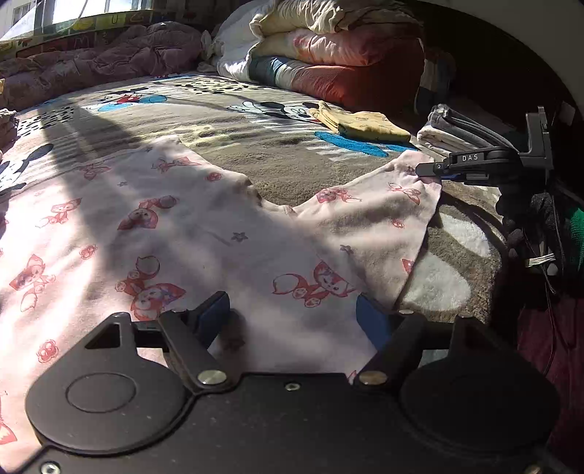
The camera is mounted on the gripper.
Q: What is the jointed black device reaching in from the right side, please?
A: It is a robotic gripper holding the edge of a cloth.
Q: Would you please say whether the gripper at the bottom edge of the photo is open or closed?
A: It is open.
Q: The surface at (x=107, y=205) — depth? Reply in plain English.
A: Looking through the camera, the surface at (x=107, y=205) is about 19.9 cm away.
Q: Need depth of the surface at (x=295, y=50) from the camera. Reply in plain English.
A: The camera is separated from the surface at (x=295, y=50) by 73.7 cm.
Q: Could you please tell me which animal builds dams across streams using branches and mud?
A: Beavers build dams across streams using branches and mud.
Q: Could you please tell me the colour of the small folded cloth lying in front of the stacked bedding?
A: Yellow
